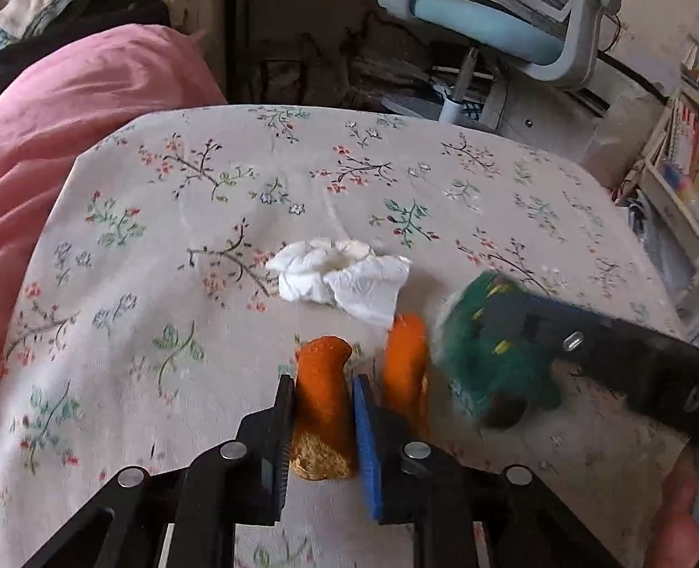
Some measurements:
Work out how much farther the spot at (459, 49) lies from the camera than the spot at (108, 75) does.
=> 0.921 metres more distance.
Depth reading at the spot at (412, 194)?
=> It's 0.219 metres away.
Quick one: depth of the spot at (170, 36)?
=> About 0.306 metres.
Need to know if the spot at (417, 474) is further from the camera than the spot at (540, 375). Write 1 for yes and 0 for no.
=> 0
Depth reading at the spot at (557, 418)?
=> 0.143 metres.
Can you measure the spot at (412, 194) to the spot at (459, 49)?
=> Estimated: 1.406 metres.
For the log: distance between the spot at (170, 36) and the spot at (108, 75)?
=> My estimate is 0.134 metres.
